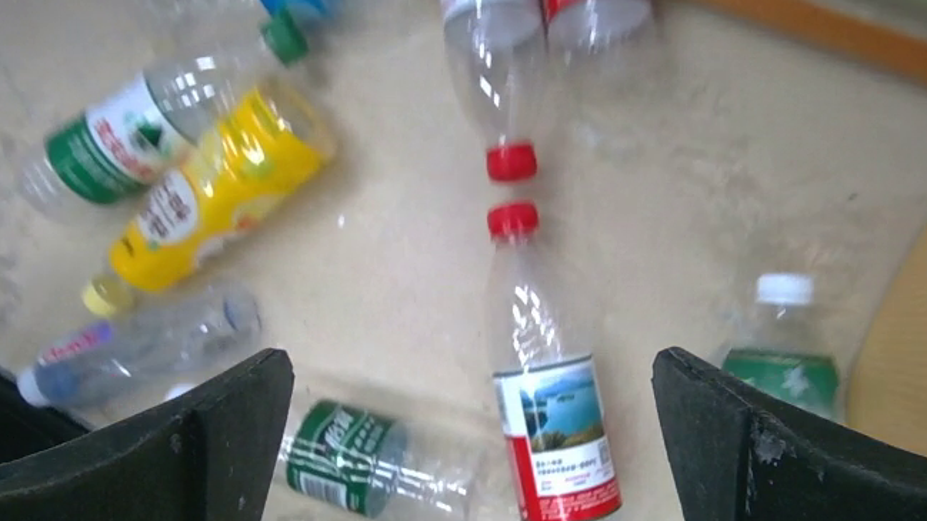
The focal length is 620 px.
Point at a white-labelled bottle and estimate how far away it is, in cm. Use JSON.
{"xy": [547, 391], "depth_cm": 35.3}
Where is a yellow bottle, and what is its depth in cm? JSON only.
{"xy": [266, 149], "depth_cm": 38.7}
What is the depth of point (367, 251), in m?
0.442
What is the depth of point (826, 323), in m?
0.382
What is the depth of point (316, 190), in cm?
45.1
